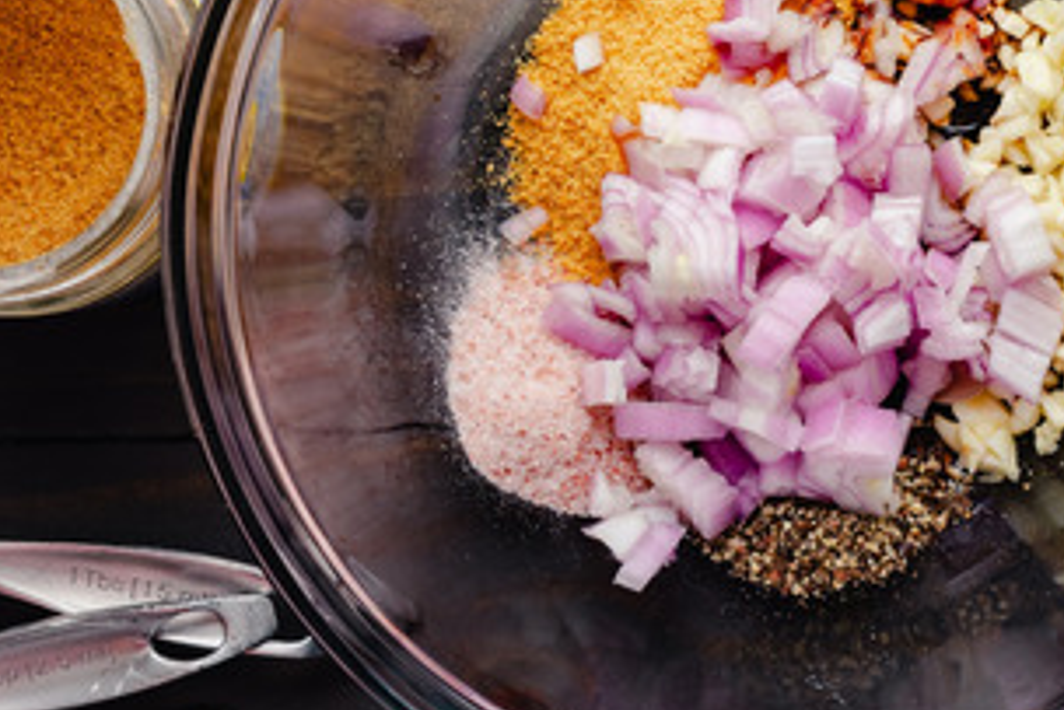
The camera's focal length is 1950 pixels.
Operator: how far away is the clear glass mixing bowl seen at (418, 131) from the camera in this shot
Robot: 39.0cm
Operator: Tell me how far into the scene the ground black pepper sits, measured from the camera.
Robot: 37.3cm
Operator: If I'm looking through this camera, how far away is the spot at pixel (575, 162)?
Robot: 38.0cm
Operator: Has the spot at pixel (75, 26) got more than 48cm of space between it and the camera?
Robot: no
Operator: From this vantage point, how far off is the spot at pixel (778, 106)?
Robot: 36.8cm
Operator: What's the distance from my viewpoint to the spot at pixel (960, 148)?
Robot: 37.4cm
